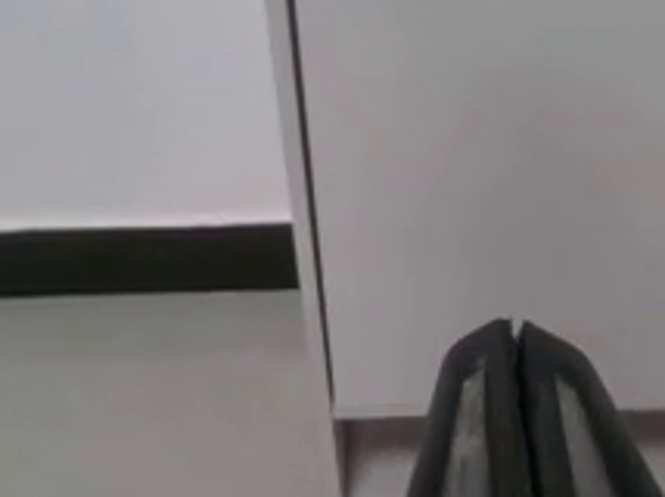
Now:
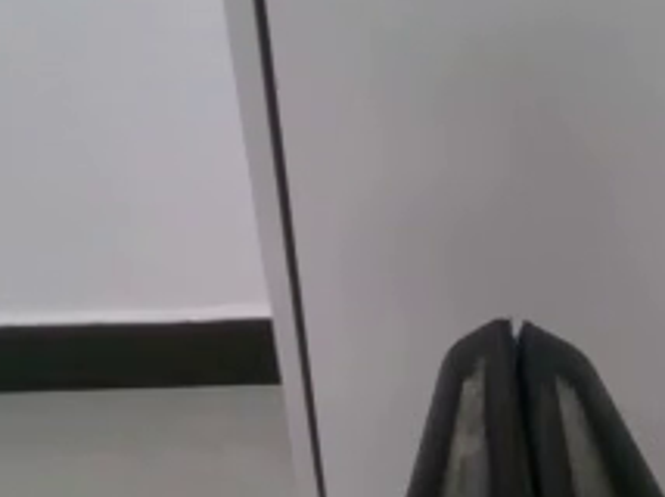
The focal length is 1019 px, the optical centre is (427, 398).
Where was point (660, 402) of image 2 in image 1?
[616, 237]
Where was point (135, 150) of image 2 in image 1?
[158, 58]
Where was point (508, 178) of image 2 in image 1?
[481, 16]
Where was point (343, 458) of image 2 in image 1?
[346, 290]
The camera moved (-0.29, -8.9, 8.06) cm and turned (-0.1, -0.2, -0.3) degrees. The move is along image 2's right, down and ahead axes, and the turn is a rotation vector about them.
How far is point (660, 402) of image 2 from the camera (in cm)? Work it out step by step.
Same point in image 1: (616, 237)
Lens distortion: small
With the camera's turn undone = (616, 237) rotated by (0.1, 0.2, 0.3) degrees = (621, 236)
Parallax in y = 236 - 402 = -166 px
Pixels from centre = 236 - 398 = -162 px
Depth = (focal length * move down - pixels from centre * move ahead) / parallax = (1019 * (-8.9) - (-162) * 8.06) / (-166) = (-9069.1 - (-1305.72)) / (-166) = -7763.38 / (-166) = 46.8 cm
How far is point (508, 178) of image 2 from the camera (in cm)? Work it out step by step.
Same point in image 1: (481, 16)
Lens distortion: small
With the camera's turn undone = (481, 16) rotated by (0.1, 0.2, 0.3) degrees = (487, 14)
Parallax in y = 14 - 178 = -164 px
Pixels from centre = 14 - 398 = -384 px
Depth = (focal length * move down - pixels from centre * move ahead) / parallax = (1019 * (-8.9) - (-384) * 8.06) / (-164) = (-9069.1 - (-3095.04)) / (-164) = -5974.06 / (-164) = 36.4 cm
